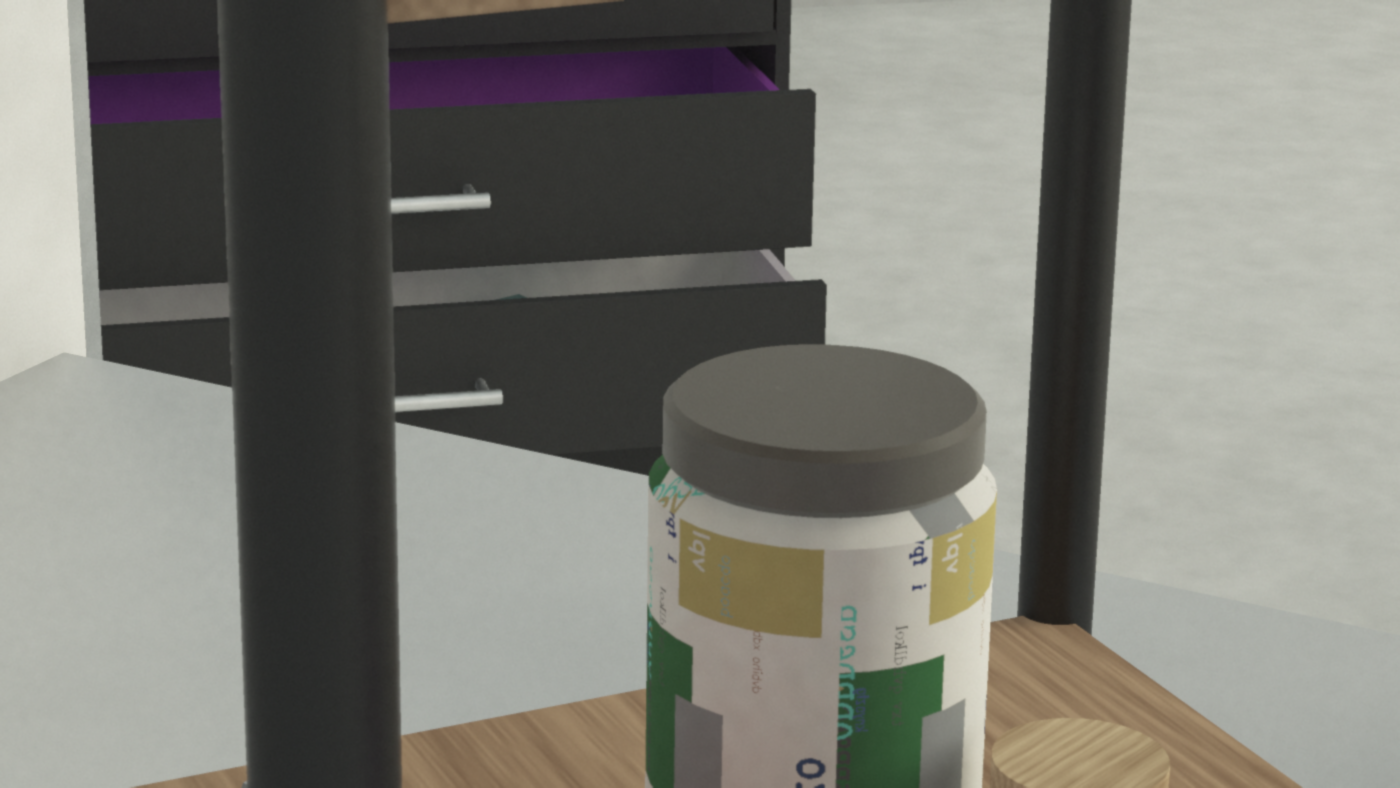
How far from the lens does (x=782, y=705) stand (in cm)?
67.8

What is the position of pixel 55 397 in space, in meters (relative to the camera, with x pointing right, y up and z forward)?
(-0.217, -0.001, 1.080)

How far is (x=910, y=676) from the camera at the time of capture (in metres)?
0.680

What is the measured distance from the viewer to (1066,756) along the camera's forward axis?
0.682m

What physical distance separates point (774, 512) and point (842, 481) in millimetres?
17

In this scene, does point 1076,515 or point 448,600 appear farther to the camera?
point 448,600

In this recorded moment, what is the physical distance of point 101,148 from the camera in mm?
2226

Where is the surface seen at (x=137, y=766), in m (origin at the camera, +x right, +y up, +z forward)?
(-0.145, -0.096, 0.828)

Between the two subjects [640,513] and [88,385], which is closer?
[640,513]

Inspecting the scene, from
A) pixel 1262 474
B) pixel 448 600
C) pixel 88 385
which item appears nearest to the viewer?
pixel 448 600

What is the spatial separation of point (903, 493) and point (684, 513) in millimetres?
47

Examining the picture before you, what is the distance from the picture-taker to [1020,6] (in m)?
4.295

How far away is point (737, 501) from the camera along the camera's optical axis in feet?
2.197

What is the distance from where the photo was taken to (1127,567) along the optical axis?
253.0 centimetres

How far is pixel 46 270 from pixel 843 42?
3.046m

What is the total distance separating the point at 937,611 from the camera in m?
0.678

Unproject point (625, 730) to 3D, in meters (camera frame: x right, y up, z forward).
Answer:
(-0.019, -0.086, 0.817)

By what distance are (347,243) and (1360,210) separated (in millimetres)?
3137

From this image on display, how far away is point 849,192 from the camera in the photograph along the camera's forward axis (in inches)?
136.85

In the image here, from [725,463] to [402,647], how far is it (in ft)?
0.827

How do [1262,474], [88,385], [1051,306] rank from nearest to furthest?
1. [1051,306]
2. [88,385]
3. [1262,474]

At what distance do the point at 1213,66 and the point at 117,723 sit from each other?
3295 mm
